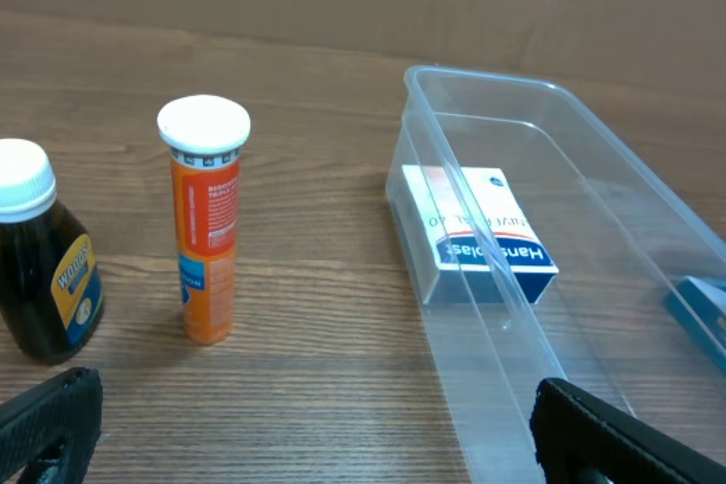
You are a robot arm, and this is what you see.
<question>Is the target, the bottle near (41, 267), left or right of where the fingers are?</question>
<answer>left</answer>
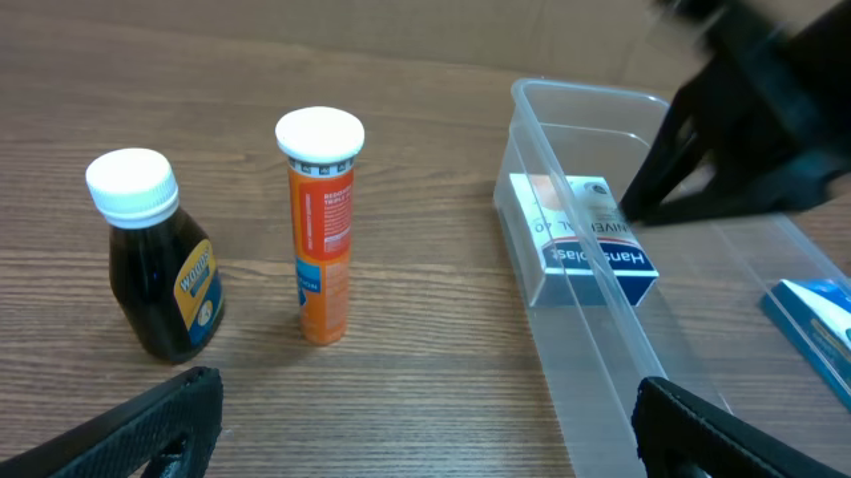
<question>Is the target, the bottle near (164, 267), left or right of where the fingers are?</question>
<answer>left</answer>
